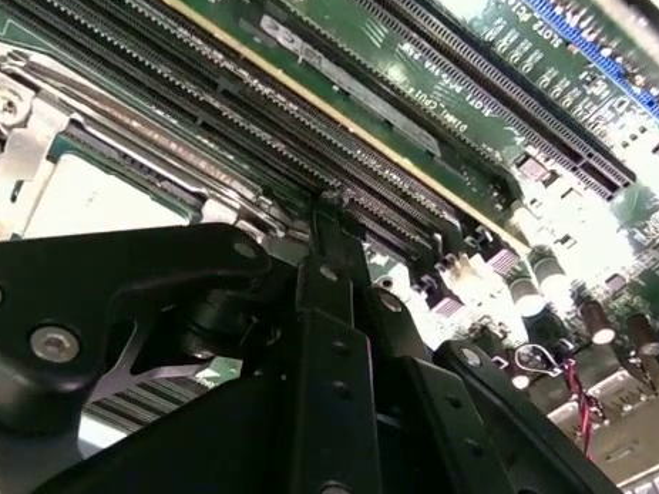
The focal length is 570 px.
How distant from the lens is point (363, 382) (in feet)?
0.29

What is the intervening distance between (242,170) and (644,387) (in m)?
0.14

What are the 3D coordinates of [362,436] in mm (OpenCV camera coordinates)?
(4, 26, 77)

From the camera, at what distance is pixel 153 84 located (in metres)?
0.13

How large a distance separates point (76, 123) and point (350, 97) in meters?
0.07

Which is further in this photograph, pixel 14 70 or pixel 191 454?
pixel 14 70

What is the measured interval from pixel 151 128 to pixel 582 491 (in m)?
0.12

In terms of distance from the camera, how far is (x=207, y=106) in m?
0.14

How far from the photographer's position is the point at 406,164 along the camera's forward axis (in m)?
0.11

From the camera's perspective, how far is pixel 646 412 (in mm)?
176

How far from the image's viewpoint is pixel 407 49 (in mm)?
133

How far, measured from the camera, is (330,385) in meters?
0.08

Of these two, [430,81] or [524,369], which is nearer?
[430,81]

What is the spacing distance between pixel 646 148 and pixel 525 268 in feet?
0.14

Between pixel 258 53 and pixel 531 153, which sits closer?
pixel 258 53

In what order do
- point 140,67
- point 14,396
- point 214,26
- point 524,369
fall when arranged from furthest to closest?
point 524,369 > point 140,67 > point 214,26 > point 14,396

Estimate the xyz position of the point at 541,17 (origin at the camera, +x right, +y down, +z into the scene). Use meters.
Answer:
(0.047, -0.051, 0.130)

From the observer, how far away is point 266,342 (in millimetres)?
109

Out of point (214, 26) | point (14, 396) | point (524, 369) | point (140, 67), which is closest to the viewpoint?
point (14, 396)

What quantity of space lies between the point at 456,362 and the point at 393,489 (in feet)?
0.14

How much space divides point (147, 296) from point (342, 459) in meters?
0.04

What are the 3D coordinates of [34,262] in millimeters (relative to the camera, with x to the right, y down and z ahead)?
(-44, 2, 80)

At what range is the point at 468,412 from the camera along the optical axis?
93mm
